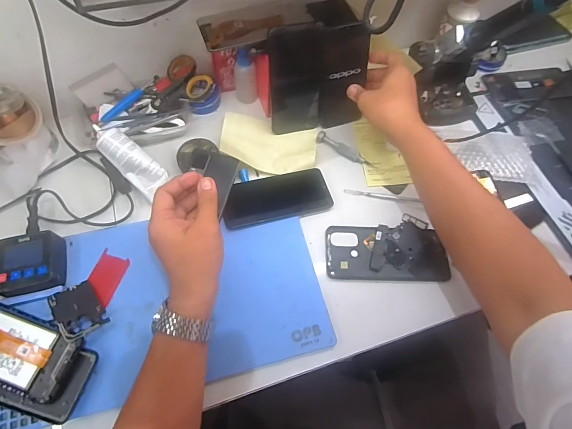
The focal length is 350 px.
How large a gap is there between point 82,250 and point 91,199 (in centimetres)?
7.3

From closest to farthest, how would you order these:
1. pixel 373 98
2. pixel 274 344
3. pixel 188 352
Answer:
pixel 188 352, pixel 274 344, pixel 373 98

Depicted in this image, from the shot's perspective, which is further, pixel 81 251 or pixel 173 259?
pixel 81 251

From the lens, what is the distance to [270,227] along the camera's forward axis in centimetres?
49.1

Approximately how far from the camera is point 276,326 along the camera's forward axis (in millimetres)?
430

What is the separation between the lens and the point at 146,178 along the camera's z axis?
0.485m

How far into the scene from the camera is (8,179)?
47.8 centimetres

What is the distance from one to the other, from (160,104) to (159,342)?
1.136 ft

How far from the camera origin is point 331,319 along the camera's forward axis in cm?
43.9

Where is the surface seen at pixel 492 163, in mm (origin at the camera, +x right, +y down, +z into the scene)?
(322, -79, 541)

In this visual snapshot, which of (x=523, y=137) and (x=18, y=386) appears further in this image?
(x=523, y=137)

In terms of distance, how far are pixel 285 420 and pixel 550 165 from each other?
1.962 ft

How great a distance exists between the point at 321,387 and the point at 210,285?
0.353 m

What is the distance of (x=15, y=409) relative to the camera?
0.367 m

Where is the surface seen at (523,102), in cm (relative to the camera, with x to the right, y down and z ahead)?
(41.9, -19.7, 61.2)

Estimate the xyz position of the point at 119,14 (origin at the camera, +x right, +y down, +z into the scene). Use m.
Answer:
(-0.223, -0.268, 0.467)

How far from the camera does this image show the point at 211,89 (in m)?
0.540

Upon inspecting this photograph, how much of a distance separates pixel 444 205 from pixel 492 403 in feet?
1.200

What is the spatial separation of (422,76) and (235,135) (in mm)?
321

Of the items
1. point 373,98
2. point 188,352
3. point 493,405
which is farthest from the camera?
point 493,405

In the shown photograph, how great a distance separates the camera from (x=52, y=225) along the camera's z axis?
0.482 metres

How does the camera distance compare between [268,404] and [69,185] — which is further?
[268,404]

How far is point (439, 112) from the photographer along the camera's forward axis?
577 mm
